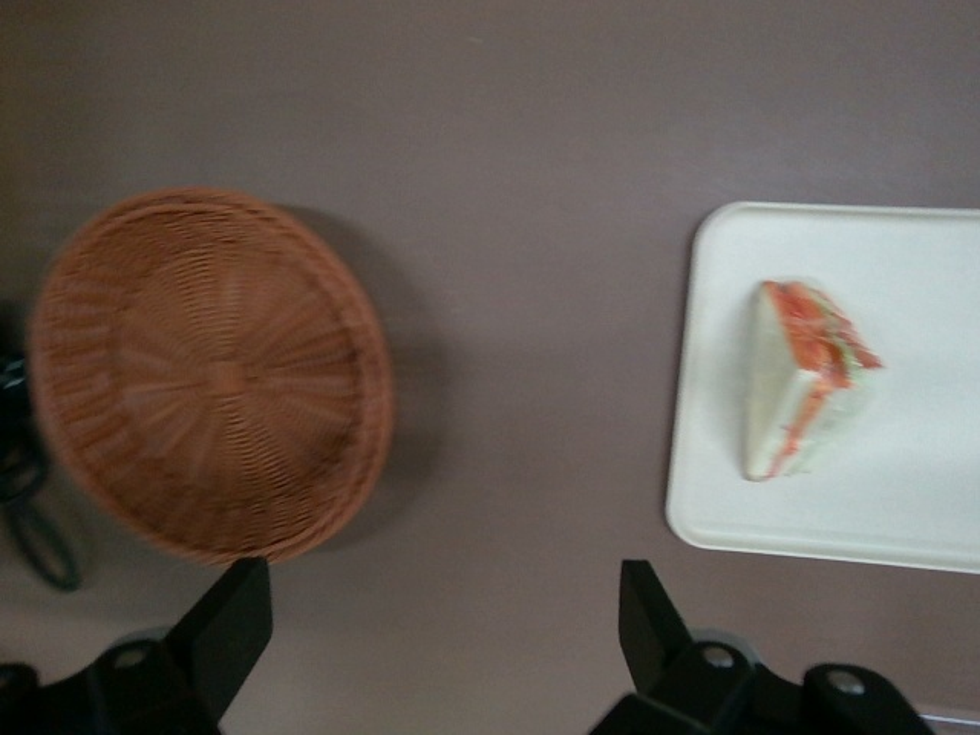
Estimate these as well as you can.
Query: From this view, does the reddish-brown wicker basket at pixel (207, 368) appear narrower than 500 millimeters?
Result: yes
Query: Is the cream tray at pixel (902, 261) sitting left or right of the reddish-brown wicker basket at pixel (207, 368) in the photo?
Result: right
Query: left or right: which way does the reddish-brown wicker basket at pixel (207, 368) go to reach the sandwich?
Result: right
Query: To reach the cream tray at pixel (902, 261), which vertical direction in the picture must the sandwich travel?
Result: up
